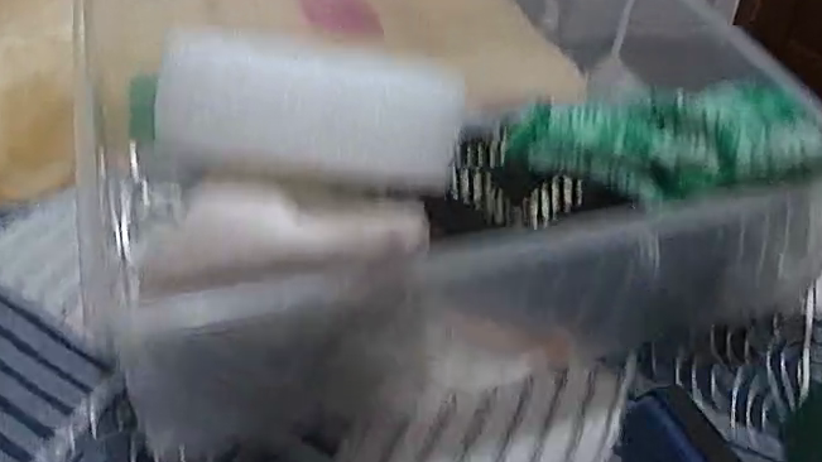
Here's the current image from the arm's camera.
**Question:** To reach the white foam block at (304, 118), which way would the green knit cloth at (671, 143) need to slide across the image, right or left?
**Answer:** Left.

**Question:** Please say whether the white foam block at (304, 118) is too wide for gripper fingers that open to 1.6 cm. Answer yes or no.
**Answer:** Yes.

